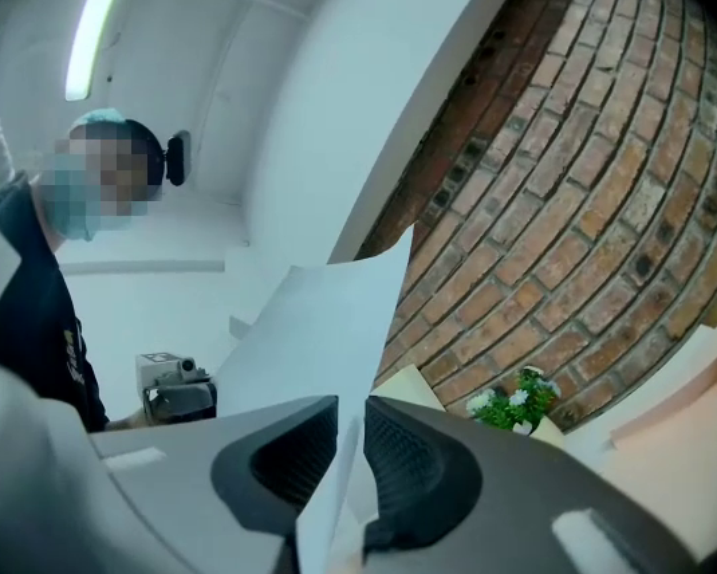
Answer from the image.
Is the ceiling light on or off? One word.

On

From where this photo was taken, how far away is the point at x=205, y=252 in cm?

113.9 cm

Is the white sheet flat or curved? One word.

Curved

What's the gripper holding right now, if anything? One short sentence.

It's holding a thin white sheet that looks like paper.

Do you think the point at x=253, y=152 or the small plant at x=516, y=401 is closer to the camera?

the small plant at x=516, y=401

